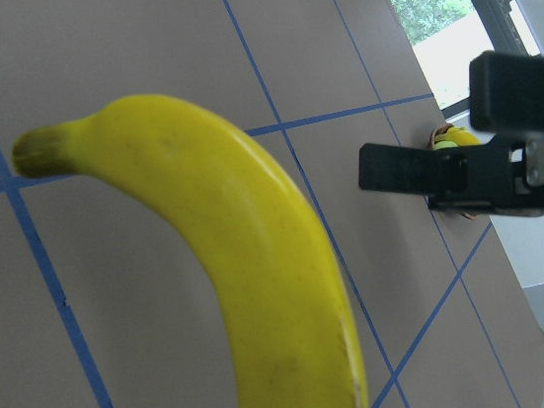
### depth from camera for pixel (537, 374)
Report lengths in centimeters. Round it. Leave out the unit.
115

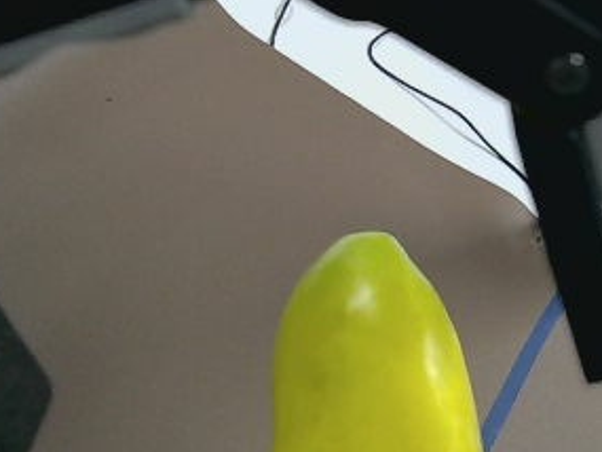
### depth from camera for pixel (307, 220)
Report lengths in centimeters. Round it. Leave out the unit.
61

